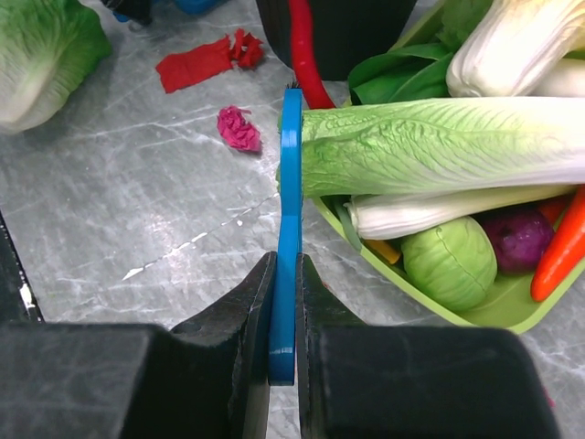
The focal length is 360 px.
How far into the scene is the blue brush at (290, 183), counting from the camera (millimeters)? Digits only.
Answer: 154
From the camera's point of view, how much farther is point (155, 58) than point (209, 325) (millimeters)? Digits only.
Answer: 404
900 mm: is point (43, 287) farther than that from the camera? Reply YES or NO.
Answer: NO.
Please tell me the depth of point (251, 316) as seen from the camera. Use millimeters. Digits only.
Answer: 82
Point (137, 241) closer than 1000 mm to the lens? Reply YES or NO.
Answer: YES.
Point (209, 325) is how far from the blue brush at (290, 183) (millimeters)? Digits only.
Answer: 88
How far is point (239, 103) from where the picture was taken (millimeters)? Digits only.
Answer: 464
